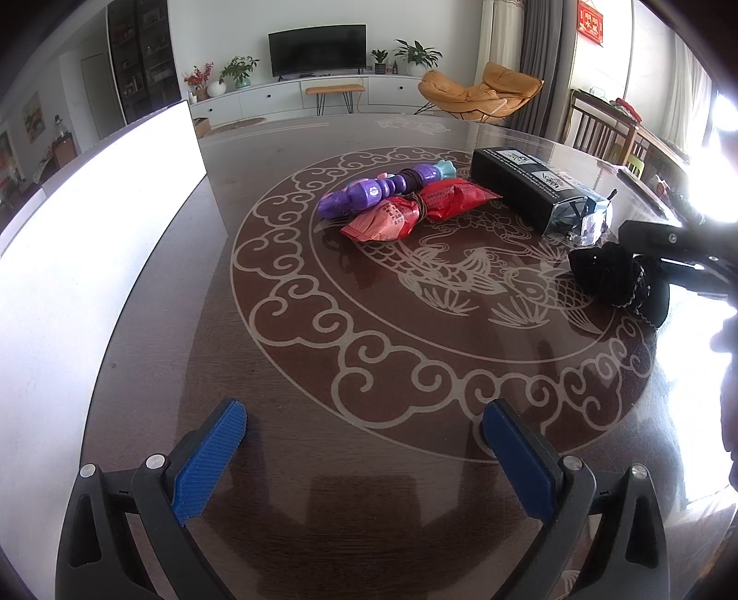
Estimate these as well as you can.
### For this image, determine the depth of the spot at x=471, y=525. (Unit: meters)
0.081 m

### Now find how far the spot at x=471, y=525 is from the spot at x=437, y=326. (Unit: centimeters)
9.4 cm

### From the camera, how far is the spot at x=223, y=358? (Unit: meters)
0.126 m

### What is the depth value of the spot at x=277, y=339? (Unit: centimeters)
13.2 cm

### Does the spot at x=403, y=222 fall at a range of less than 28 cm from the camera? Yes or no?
yes

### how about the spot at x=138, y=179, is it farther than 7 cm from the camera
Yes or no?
yes

